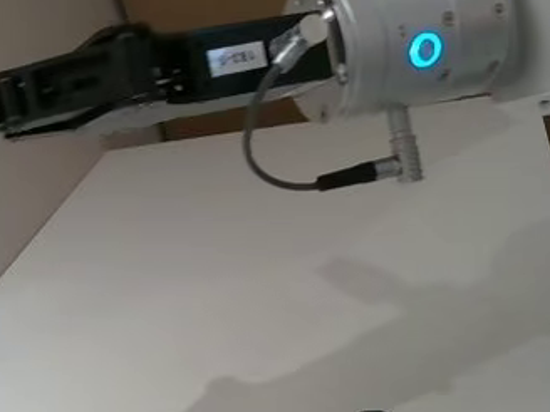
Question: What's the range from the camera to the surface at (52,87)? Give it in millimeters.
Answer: Roughly 195 millimeters.

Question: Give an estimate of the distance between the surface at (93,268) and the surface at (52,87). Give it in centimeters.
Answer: Roughly 41.4 centimeters.

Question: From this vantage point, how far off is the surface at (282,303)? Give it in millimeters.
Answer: Roughly 505 millimeters.

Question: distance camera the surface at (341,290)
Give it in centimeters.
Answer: Roughly 51.0 centimeters.

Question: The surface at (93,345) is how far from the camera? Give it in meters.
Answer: Roughly 0.488 meters.

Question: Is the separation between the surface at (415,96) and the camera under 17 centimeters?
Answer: No.

